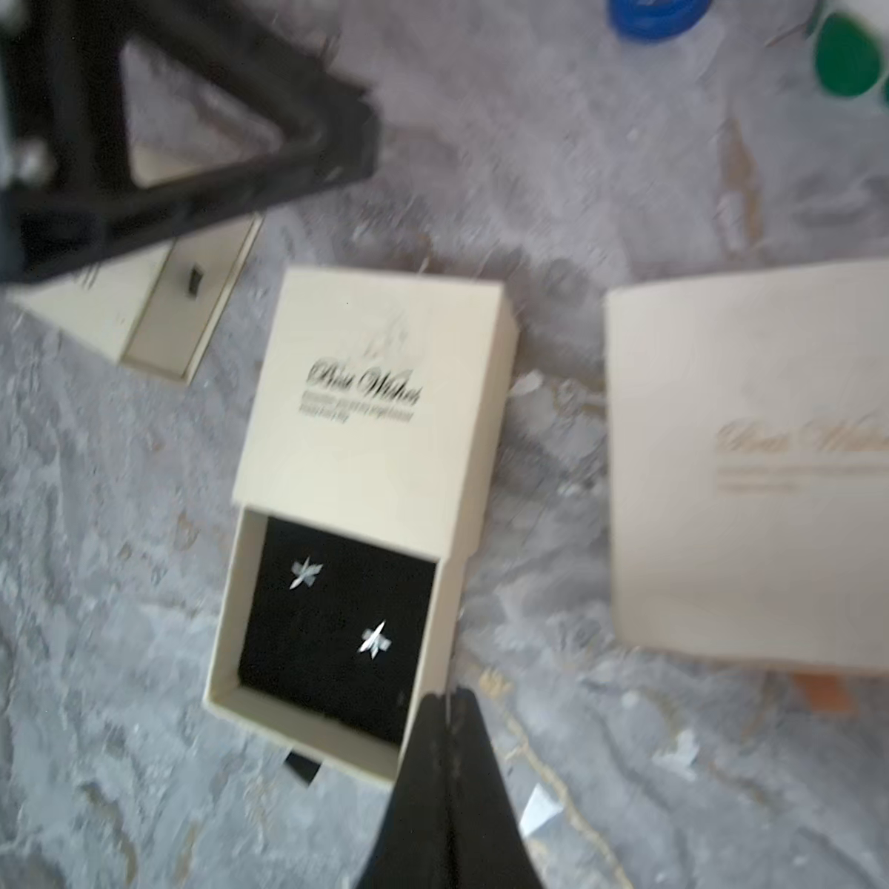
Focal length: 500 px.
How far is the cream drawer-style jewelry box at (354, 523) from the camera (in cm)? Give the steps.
Physical size ≈ 15.4 cm
Opposite edges: (308, 756), (404, 275)
Size in pixels = √((404 - 308)² + (756 - 275)²) = 490 px
Depth = focal length × physical size / size in pixels = 500 × 15.4 / 490 = 15.7 cm
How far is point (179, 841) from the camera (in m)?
0.196
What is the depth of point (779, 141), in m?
0.168
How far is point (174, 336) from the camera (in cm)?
21.8
